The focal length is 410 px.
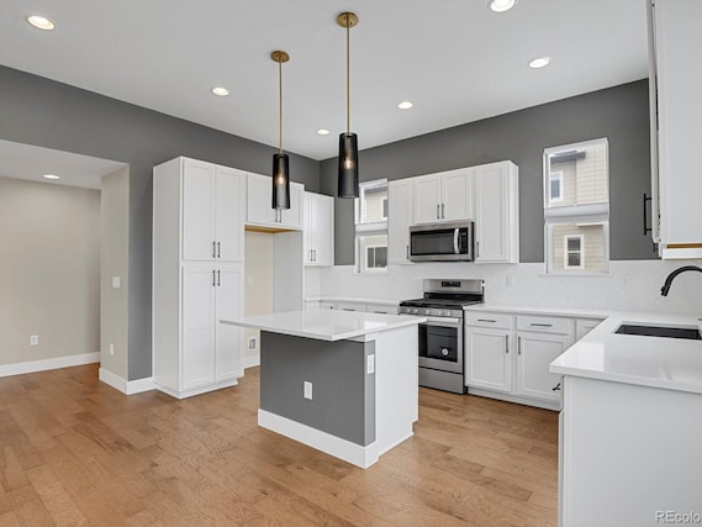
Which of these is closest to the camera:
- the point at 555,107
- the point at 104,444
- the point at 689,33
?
the point at 689,33

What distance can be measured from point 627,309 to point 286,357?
123 inches

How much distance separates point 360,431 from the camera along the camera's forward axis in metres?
2.67

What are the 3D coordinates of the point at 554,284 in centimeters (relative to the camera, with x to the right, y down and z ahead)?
(208, 21, 423)

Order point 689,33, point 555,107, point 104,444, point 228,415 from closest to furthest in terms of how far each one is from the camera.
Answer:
point 689,33, point 104,444, point 228,415, point 555,107

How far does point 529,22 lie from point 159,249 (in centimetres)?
388

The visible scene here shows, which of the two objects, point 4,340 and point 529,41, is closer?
point 529,41

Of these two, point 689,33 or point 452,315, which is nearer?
point 689,33

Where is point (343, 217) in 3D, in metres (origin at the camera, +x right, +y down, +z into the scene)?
(-0.11, -0.68, 6.06)

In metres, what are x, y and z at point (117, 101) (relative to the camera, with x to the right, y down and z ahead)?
(-2.38, -1.65, 4.09)

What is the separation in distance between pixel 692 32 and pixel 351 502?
2558 mm

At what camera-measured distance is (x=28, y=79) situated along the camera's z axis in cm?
350

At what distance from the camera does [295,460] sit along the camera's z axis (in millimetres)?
2706

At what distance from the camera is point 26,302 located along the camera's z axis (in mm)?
4927

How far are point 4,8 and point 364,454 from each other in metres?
3.77

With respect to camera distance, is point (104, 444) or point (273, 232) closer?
point (104, 444)

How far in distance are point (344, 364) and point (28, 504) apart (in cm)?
192

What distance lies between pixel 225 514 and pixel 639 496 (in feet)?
6.08

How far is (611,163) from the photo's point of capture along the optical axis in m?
3.91

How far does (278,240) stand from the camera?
5.65 meters

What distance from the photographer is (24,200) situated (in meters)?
4.92

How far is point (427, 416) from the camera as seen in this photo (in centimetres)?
356

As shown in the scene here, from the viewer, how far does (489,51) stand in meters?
3.27
